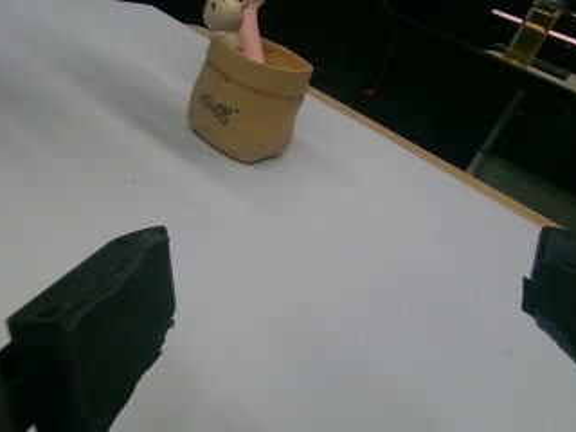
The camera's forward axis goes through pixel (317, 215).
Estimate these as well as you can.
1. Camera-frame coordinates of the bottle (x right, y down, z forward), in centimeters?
(59.3, -48.7, 111.3)
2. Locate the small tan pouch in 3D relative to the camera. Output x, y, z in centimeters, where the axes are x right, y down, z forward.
(-4.8, -8.4, 27.0)
